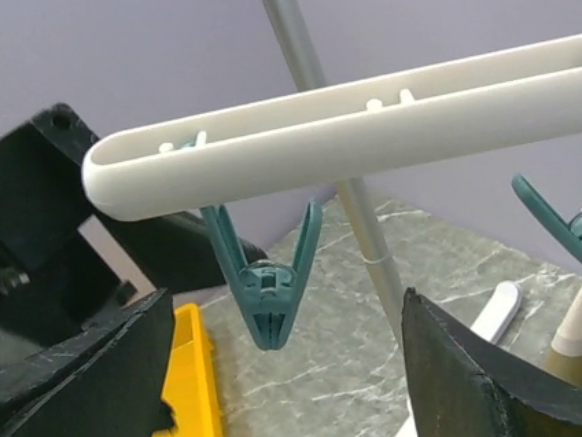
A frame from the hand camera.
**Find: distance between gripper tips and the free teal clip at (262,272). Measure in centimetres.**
approx. 2.2 cm

